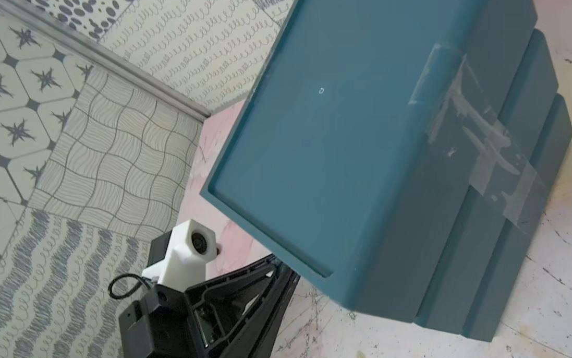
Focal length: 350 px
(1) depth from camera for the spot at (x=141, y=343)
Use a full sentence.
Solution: Relative to the camera, the spot at (x=141, y=343) sits at a depth of 0.22 m.
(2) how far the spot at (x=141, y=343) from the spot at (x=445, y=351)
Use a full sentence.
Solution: The straight-line distance between the spot at (x=141, y=343) and the spot at (x=445, y=351) is 0.27 m.
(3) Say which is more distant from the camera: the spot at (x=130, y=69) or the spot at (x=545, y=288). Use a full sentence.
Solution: Between the spot at (x=545, y=288) and the spot at (x=130, y=69), the one that lies farther from the camera is the spot at (x=130, y=69).
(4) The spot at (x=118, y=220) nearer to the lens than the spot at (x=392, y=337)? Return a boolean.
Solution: false
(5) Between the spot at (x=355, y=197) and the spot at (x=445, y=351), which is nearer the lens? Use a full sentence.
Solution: Out of the spot at (x=445, y=351) and the spot at (x=355, y=197), closest to the camera is the spot at (x=355, y=197).
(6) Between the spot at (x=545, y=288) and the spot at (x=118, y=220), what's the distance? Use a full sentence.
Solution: As the crow flies, the spot at (x=545, y=288) to the spot at (x=118, y=220) is 0.80 m.
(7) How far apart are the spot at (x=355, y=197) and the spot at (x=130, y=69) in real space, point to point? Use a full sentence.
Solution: A straight line from the spot at (x=355, y=197) to the spot at (x=130, y=69) would be 0.84 m long.
